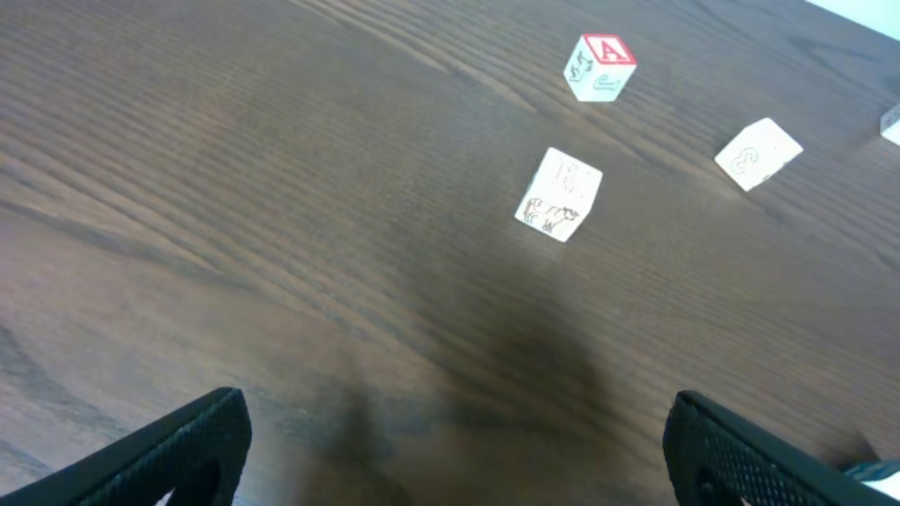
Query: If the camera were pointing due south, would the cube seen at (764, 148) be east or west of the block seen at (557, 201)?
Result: West
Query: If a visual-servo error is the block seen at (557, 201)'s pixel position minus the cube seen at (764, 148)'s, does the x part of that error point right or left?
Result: Left
